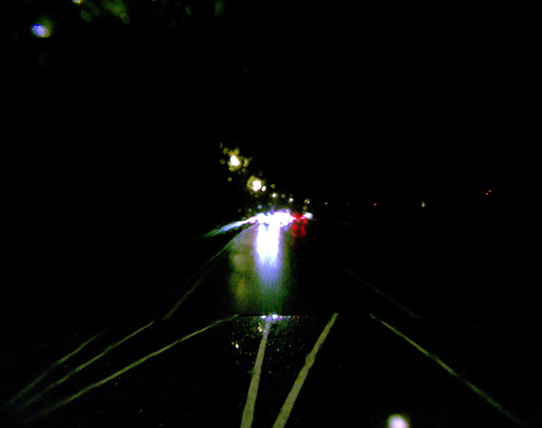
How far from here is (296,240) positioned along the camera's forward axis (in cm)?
1143

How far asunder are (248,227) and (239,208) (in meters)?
53.7

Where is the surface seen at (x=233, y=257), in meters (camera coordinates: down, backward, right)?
(1.67, -7.46, -1.44)

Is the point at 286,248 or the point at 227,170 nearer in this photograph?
the point at 286,248

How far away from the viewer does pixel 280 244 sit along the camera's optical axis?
1005 cm

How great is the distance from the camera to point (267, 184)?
42908 mm

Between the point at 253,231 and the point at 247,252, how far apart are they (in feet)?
31.2

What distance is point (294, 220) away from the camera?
26.0 meters

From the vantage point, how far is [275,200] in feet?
225

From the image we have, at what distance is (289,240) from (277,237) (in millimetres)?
1646

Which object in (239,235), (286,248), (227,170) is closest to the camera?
(286,248)

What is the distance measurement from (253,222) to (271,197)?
37314 mm

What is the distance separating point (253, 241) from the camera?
11505mm

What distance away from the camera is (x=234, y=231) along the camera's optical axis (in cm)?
1735

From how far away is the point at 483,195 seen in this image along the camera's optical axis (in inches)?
581

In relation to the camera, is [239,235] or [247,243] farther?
[239,235]

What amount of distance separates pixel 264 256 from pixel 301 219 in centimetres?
1873

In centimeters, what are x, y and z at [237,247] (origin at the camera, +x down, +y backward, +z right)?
(168, -986, -167)

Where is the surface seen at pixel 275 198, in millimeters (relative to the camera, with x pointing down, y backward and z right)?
(-5308, -68978, 1599)

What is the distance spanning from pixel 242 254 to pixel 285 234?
713cm

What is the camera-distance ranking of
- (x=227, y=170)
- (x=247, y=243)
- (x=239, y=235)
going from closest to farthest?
(x=247, y=243) < (x=239, y=235) < (x=227, y=170)

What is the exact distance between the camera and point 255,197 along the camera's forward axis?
43476 mm
